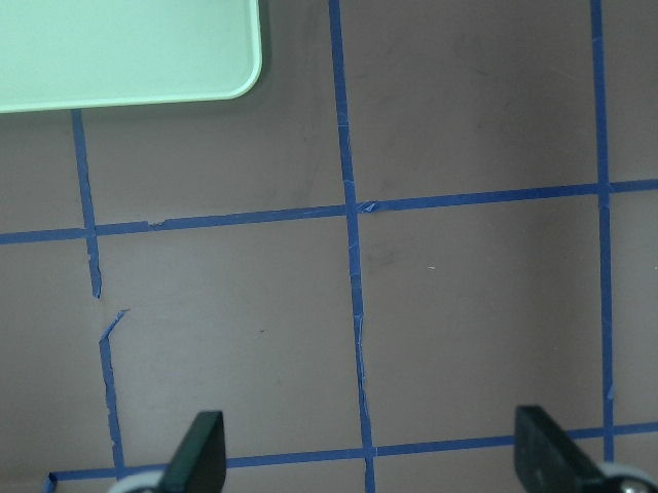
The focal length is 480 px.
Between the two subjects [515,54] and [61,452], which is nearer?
[515,54]

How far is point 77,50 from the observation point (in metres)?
0.427

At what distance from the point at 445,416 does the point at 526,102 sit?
30.7 centimetres

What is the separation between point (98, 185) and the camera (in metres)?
0.440

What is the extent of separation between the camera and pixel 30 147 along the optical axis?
436 millimetres

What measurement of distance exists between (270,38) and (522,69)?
23.1 cm

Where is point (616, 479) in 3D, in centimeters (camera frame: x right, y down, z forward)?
(6.3, 5.1, 10.5)

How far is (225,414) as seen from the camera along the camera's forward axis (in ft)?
1.515

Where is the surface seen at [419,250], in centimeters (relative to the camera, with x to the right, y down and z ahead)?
(8.4, 0.2, 45.0)

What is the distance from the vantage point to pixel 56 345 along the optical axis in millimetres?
453

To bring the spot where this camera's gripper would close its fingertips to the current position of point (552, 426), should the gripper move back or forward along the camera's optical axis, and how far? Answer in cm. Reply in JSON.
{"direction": "back", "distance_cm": 3.1}

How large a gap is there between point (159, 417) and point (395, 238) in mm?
285

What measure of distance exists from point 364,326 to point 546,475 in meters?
0.333

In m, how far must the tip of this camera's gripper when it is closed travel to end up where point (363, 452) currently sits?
0.339

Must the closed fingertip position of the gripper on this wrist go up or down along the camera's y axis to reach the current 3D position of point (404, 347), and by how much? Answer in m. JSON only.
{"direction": "down", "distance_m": 0.038}

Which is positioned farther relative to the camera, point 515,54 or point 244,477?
point 244,477

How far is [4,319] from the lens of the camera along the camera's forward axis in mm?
450

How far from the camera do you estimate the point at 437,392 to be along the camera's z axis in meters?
0.462

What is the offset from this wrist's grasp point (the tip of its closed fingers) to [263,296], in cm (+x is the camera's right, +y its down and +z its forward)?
(-7.5, -1.2, 29.1)

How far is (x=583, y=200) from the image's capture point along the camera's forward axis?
44.7cm

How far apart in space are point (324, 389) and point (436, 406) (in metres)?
0.110

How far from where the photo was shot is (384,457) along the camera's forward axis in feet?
1.535

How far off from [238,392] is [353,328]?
128 millimetres

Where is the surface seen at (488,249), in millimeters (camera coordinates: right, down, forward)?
(149, 1, 450)

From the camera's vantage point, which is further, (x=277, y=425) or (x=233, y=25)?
(x=277, y=425)
